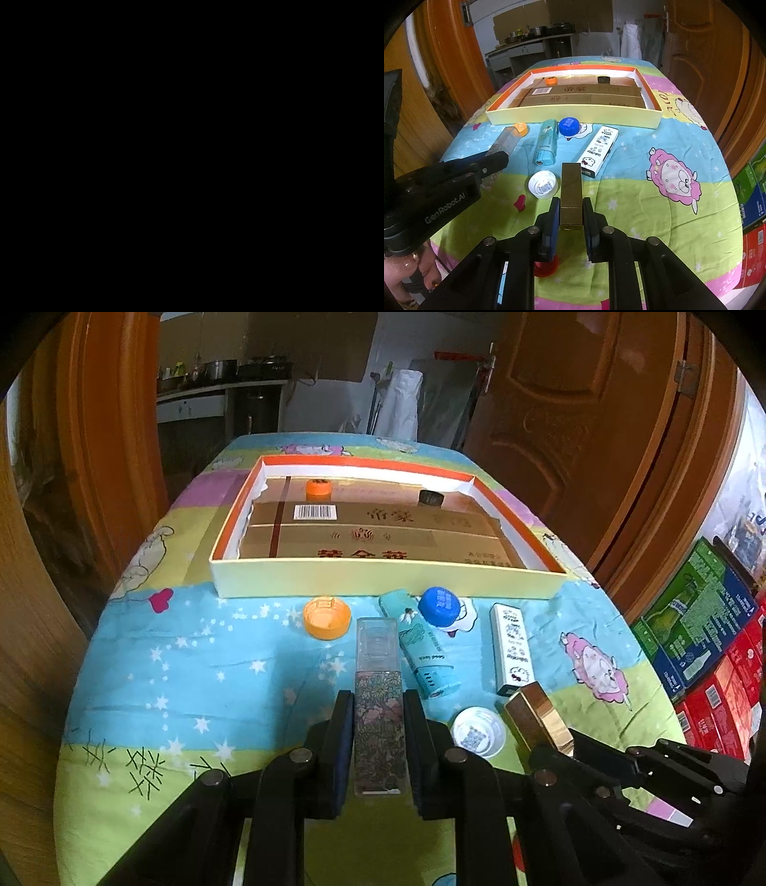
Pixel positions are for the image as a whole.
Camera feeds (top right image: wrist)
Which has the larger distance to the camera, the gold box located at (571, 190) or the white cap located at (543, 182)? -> The white cap.
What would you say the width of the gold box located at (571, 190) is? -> Approximately 18 mm.
